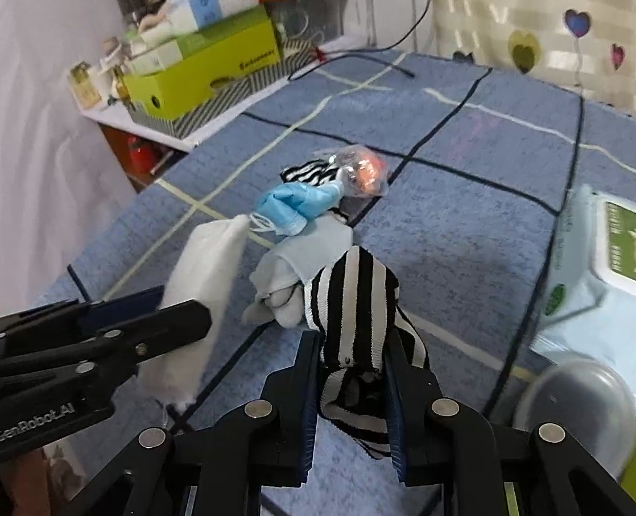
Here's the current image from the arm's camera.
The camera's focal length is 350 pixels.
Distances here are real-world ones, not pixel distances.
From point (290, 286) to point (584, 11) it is 56.7cm.
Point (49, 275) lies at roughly 94.2cm from the camera.
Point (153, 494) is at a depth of 5.2cm.
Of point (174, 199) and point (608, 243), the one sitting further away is point (174, 199).
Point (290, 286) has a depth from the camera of 23.1cm.
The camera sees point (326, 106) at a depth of 44.5cm.
